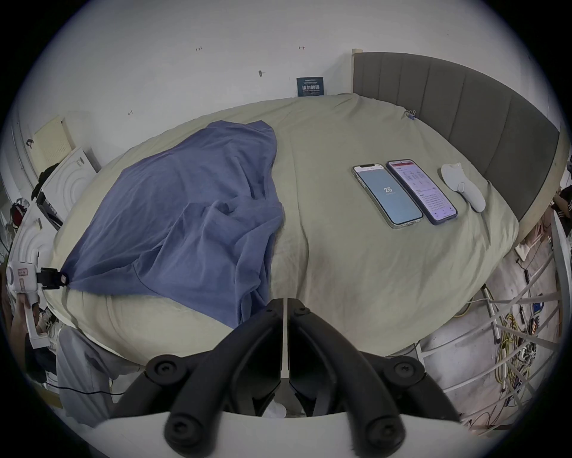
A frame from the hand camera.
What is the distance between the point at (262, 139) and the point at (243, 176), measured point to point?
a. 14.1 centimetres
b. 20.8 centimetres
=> a.
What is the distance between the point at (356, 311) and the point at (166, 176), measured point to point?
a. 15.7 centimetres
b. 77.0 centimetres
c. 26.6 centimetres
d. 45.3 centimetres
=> d.
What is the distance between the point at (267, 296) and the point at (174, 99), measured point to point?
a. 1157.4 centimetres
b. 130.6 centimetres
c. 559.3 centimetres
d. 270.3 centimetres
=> b.
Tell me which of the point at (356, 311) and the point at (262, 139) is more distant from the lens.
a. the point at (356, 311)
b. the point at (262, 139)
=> b.
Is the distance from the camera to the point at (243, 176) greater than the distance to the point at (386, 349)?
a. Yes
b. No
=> a.
